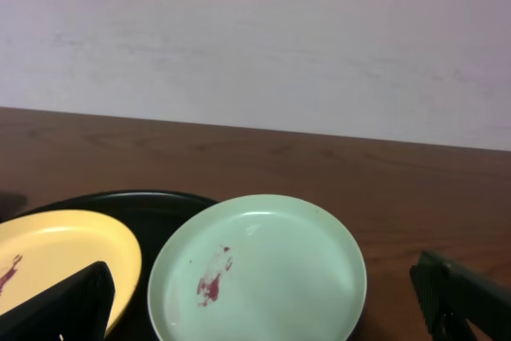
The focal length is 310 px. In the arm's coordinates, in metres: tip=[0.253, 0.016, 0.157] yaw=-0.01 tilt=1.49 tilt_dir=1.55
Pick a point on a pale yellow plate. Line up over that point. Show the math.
Pale yellow plate: at (25, 254)
Where the gripper would land: below the image
Offset right in the image ≈ -0.214 m
Offset up in the image ≈ 0.150 m
Image right, in the arm's axes = (cos(yaw), sin(yaw)) = (cos(-0.01), sin(-0.01)) = (1.000, -0.010)
Image up, in the arm's axes = (-sin(yaw), cos(yaw)) = (0.010, 1.000)
Move = offset right × image right + offset up × image up = -0.214 × (1.000, -0.010) + 0.150 × (0.010, 1.000) = (-0.212, 0.152) m
New position = tip + move = (0.253, 0.016) + (-0.212, 0.152) = (0.041, 0.168) m
Distance to move = √((-0.212)² + 0.152²) = 0.261 m
Lined up before moving (within 0.02 m)? 0.261 ≥ 0.02, so no
